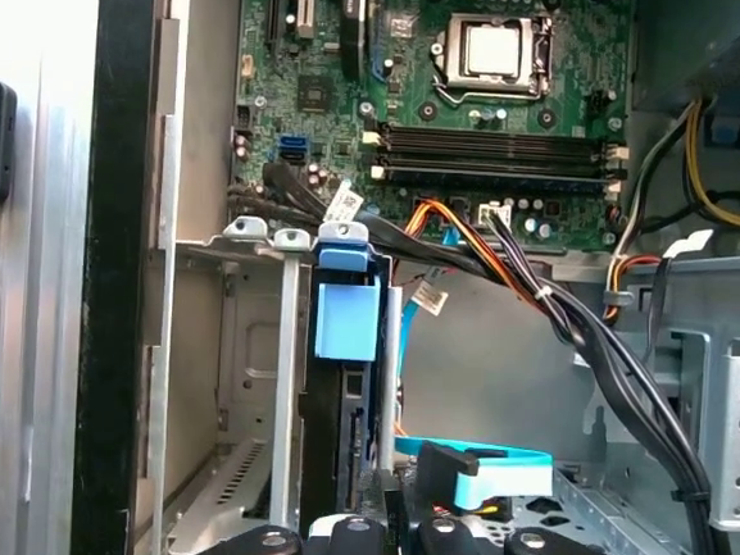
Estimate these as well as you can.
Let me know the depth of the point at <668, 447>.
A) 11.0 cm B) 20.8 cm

B)

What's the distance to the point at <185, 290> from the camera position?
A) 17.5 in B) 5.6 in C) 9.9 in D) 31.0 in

C)

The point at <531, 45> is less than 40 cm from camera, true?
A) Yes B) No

A)

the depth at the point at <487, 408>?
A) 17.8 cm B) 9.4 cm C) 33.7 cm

C)

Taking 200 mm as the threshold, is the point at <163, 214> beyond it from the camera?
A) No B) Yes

A)

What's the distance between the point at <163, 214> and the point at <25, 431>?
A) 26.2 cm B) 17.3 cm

A)

